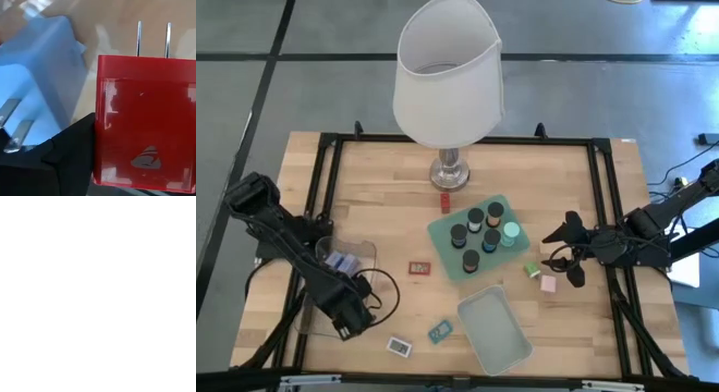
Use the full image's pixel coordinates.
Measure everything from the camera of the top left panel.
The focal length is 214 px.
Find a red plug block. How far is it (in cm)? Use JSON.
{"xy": [149, 130], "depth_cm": 8.6}
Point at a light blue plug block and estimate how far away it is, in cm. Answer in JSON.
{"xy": [33, 79], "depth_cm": 8.4}
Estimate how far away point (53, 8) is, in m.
0.122
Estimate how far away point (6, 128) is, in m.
0.098
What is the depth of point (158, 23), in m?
0.125
